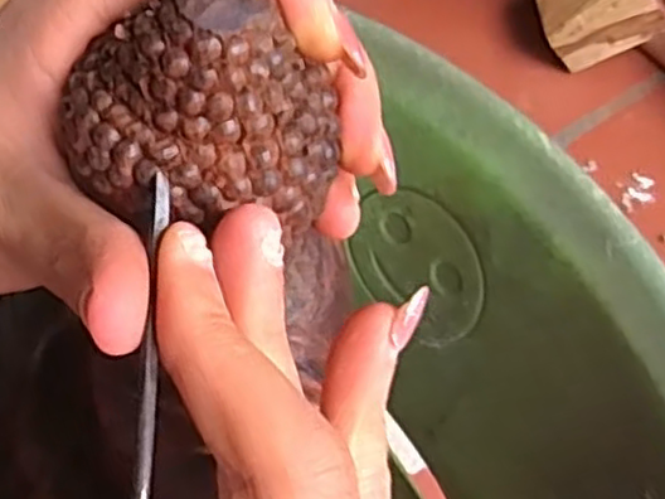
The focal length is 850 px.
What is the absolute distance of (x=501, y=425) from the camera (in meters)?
0.373

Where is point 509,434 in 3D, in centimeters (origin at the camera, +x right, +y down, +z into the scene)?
(6.9, 7.4, 37.1)

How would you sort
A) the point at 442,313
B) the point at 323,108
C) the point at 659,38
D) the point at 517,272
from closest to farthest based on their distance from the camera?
1. the point at 323,108
2. the point at 517,272
3. the point at 442,313
4. the point at 659,38

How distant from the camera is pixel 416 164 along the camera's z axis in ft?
1.160

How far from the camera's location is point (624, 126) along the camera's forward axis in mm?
999

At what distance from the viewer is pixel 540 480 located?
36.1 cm

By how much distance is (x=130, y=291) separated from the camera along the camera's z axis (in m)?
0.139

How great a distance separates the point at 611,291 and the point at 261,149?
0.639 ft

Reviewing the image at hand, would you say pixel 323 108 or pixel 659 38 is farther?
pixel 659 38

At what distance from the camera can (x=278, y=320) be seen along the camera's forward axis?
15.1 cm

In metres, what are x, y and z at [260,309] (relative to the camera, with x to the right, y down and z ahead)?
(-0.013, 0.010, 0.148)

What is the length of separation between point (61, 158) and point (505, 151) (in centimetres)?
20.0

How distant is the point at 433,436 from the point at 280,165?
0.923ft

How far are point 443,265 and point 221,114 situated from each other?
0.230 m

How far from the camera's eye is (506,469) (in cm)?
37.7

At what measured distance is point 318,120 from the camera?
0.549 ft

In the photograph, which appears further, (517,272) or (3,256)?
(517,272)

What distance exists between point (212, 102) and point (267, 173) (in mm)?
18

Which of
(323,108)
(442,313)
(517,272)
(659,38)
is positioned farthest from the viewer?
(659,38)

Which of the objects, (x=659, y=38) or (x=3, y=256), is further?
(x=659, y=38)

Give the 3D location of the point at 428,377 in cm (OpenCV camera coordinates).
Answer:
(4.1, 5.6, 40.0)

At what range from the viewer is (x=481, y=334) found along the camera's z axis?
36.9cm

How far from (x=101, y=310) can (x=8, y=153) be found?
0.056 meters
